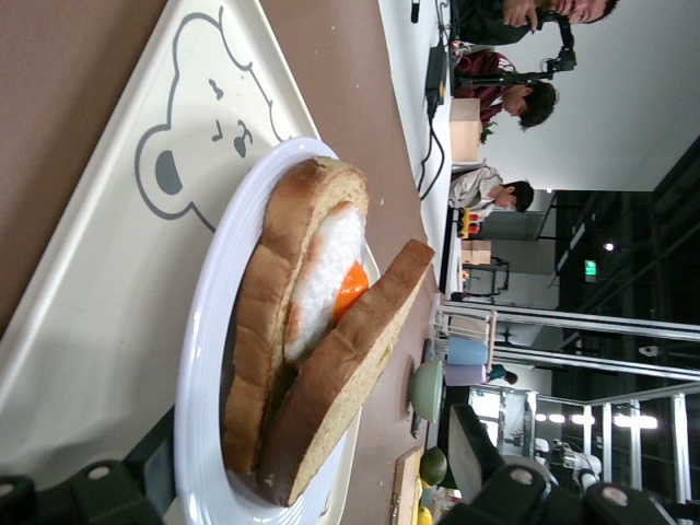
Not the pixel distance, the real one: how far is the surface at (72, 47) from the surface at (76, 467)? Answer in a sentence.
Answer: The surface at (72, 47) and the surface at (76, 467) are 5.1 inches apart.
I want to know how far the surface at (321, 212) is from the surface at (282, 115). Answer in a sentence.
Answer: The vector from the surface at (321, 212) to the surface at (282, 115) has a length of 4.2 inches.
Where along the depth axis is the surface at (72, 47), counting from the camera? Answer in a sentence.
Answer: Looking through the camera, the surface at (72, 47) is about 4.9 inches away.
